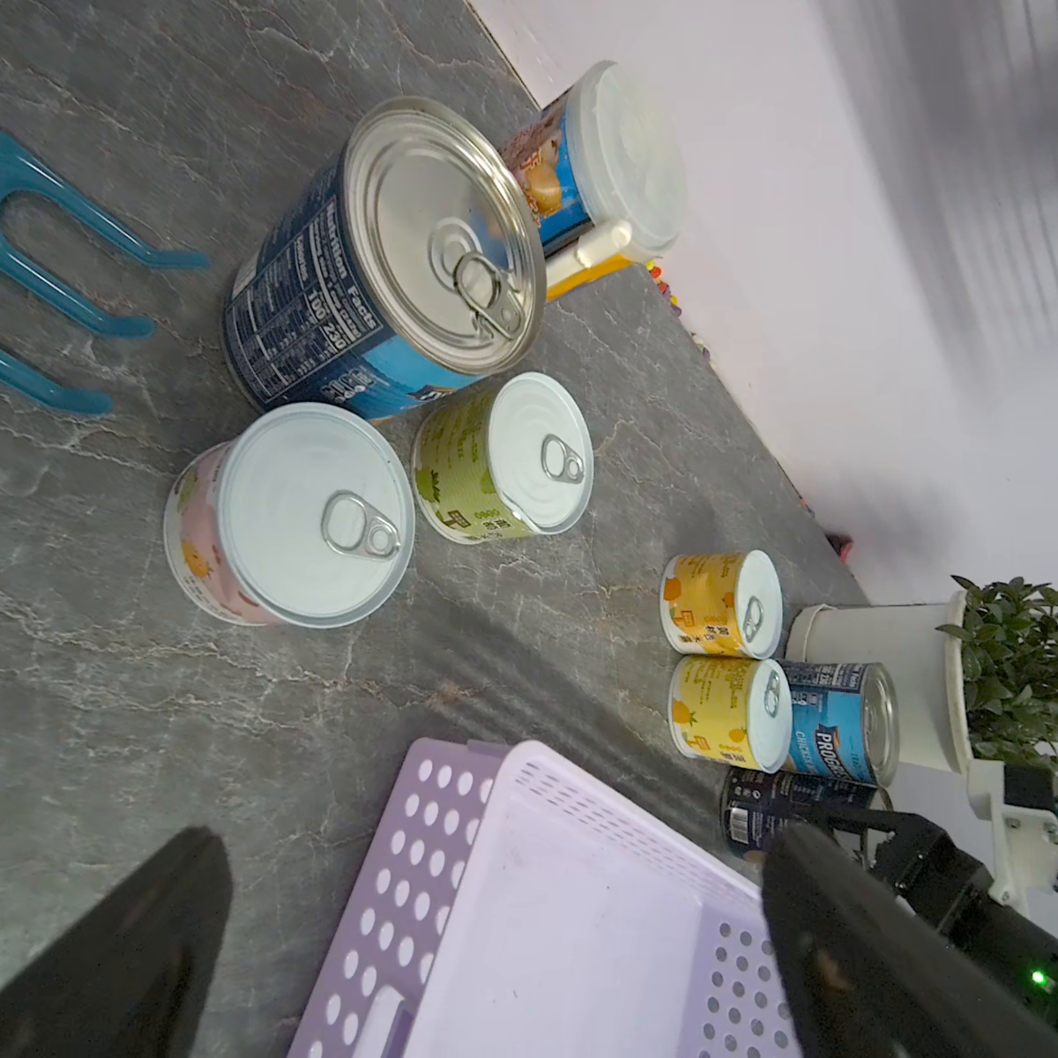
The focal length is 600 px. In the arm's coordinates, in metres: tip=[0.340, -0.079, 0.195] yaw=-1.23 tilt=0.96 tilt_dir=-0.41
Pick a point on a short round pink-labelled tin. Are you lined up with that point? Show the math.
Short round pink-labelled tin: pixel (287, 523)
Where the gripper would land if lowered straight down: (153, 728)
Error right in the image ≈ 0.019 m
Error up in the image ≈ 0.068 m
Image right, in the arm's axes = (cos(yaw), sin(yaw)) = (cos(-1.23), sin(-1.23)) = (0.334, -0.942)
Image up, in the arm's axes = (-sin(yaw), cos(yaw)) = (0.942, 0.334)
Move = error right × image right + error up × image up = 0.019 × (0.334, -0.942) + 0.068 × (0.942, 0.334) = (0.070, 0.005) m
Goal = tip + move = (0.340, -0.079) + (0.070, 0.005) = (0.410, -0.074) m
Distance to move = √(0.070² + 0.005²) = 0.070 m
Lined up (within 0.02 m)? 0.070 ≥ 0.02, so no
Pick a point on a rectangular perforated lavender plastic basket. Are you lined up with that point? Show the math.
Rectangular perforated lavender plastic basket: pixel (540, 927)
Where the gripper would land if lowered straight down: (153, 728)
Error right in the image ≈ 0.212 m
Error up in the image ≈ -0.125 m
Image right, in the arm's axes = (cos(yaw), sin(yaw)) = (cos(-1.23), sin(-1.23)) = (0.334, -0.942)
Image up, in the arm's axes = (-sin(yaw), cos(yaw)) = (0.942, 0.334)
Move = error right × image right + error up × image up = 0.212 × (0.334, -0.942) + (-0.125) × (0.942, 0.334) = (-0.047, -0.241) m
Goal = tip + move = (0.340, -0.079) + (-0.047, -0.241) = (0.293, -0.320) m
Distance to move = √((-0.047)² + (-0.241)²) = 0.246 m
Lined up (within 0.02 m)? 0.246 ≥ 0.02, so no
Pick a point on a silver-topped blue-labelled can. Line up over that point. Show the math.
Silver-topped blue-labelled can: pixel (387, 295)
Where the gripper would land if lowered straight down: (153, 728)
Error right in the image ≈ 0.024 m
Error up in the image ≈ 0.128 m
Image right, in the arm's axes = (cos(yaw), sin(yaw)) = (cos(-1.23), sin(-1.23)) = (0.334, -0.942)
Image up, in the arm's axes = (-sin(yaw), cos(yaw)) = (0.942, 0.334)
Move = error right × image right + error up × image up = 0.024 × (0.334, -0.942) + 0.128 × (0.942, 0.334) = (0.129, 0.020) m
Goal = tip + move = (0.340, -0.079) + (0.129, 0.020) = (0.469, -0.059) m
Distance to move = √(0.129² + 0.020²) = 0.131 m
Already lined up (within 0.02 m)? 0.131 ≥ 0.02, so no
